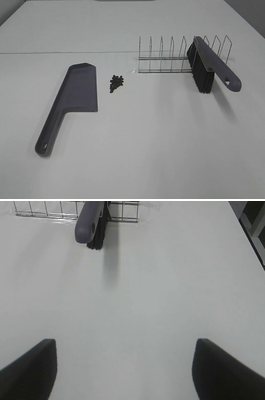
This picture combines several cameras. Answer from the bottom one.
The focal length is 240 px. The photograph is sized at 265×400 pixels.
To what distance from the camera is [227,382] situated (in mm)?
90

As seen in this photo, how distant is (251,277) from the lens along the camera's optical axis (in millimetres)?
492

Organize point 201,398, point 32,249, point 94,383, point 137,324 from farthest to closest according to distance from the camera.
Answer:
point 32,249 > point 137,324 > point 94,383 > point 201,398

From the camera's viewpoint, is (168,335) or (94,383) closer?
(94,383)

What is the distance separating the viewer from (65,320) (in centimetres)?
40.3

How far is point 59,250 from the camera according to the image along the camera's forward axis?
51.3cm

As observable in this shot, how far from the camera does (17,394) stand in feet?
0.257

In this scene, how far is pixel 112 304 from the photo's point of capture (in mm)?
429

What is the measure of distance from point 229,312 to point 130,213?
1.159 ft

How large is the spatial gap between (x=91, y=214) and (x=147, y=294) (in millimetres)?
172

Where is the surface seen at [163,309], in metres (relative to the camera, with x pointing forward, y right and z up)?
(0.429, 0.055, -0.016)

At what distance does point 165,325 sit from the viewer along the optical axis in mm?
408

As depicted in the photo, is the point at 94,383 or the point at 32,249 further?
the point at 32,249

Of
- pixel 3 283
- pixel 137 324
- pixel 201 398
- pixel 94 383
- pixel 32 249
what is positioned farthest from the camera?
pixel 32 249

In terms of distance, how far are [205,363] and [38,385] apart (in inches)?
2.77

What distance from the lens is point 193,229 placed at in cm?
58.7

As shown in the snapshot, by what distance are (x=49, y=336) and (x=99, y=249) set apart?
0.228m

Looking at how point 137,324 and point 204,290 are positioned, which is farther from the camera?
point 204,290

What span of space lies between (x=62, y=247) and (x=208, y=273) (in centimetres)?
31.4

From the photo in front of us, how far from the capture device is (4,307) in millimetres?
412

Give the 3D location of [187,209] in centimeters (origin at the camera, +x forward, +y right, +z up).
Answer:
(64.3, 14.6, 24.4)

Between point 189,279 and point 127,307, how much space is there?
0.142 metres

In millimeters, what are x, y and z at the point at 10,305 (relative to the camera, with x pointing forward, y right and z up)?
(416, -212, -8)
